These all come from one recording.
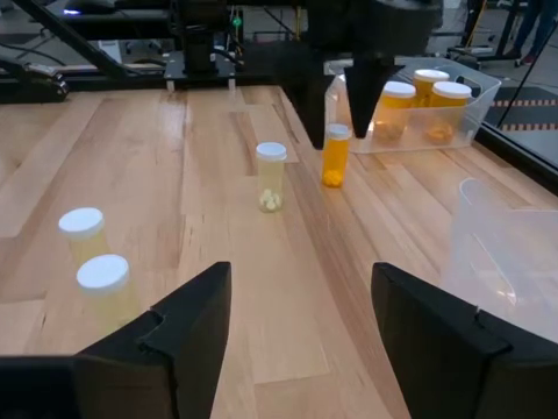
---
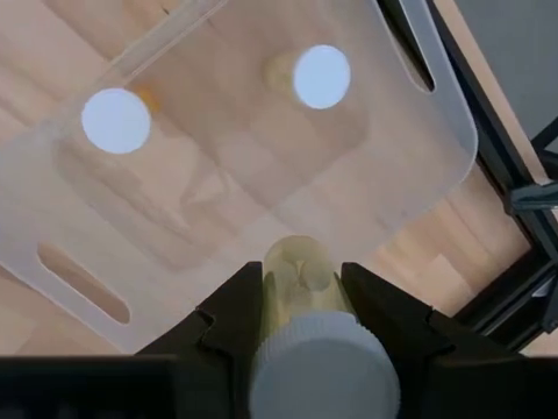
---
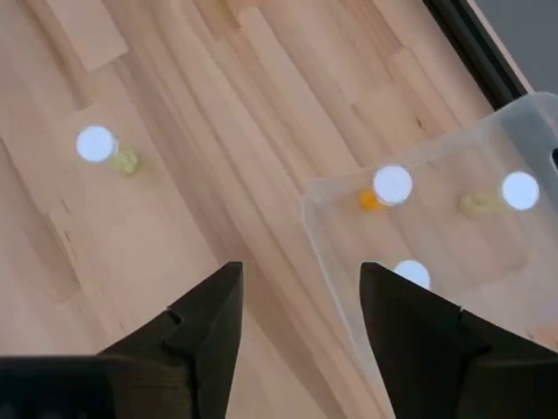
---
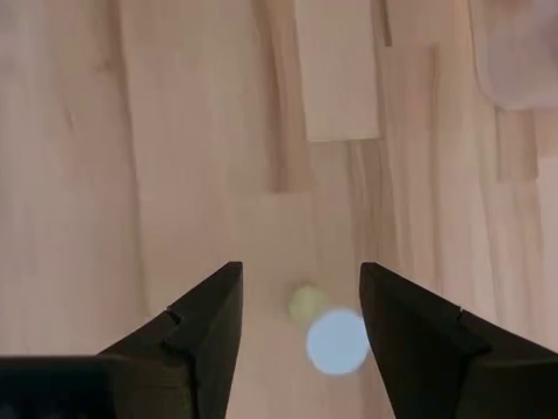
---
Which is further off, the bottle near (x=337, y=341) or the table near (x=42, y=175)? the table
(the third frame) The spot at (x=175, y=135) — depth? 12.9 inches
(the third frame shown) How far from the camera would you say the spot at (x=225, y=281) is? 3.5 inches
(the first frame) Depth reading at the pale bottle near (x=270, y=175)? 13.6 inches
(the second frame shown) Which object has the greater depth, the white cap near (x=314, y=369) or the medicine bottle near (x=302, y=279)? the medicine bottle
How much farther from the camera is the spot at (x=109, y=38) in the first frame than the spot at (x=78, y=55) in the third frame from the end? 31.0 inches
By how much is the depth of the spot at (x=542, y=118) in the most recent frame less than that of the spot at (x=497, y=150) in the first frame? 10.0 inches
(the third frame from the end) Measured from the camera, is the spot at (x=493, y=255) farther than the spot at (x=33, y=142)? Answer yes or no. yes
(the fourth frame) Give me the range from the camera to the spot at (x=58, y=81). 7.7 inches
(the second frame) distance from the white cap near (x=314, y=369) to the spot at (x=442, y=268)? 11.6 inches
